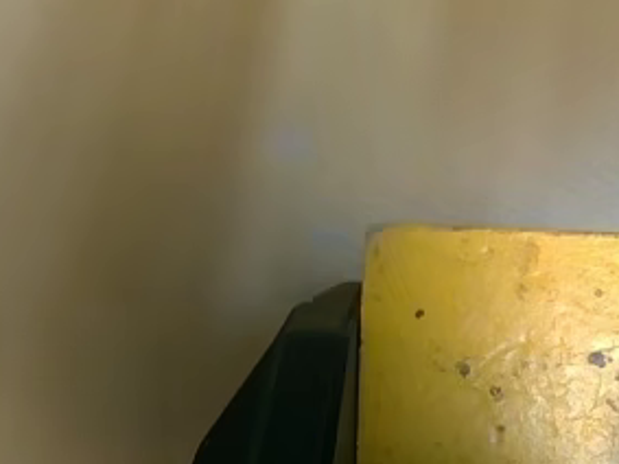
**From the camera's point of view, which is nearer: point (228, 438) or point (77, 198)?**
Point (228, 438).

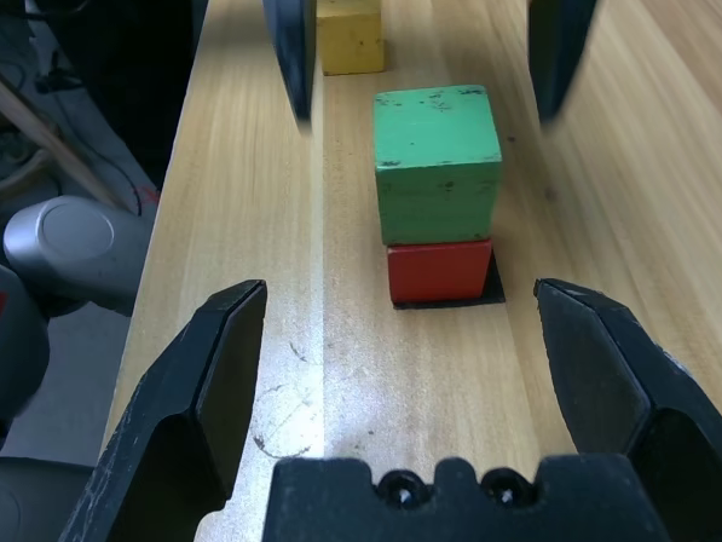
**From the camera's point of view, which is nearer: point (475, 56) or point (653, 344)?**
Point (653, 344).

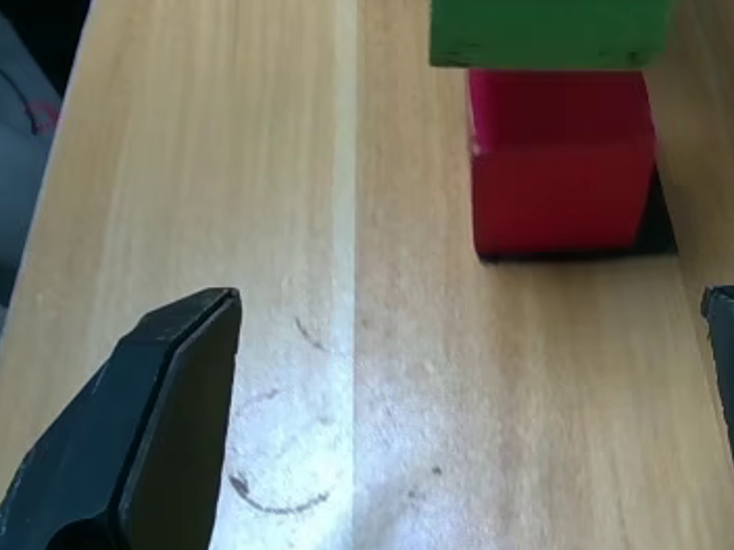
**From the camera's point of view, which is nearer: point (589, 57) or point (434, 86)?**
Point (589, 57).

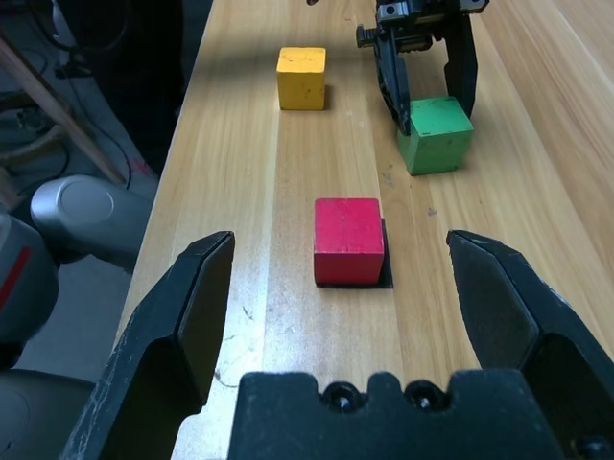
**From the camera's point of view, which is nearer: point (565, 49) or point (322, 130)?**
Point (322, 130).

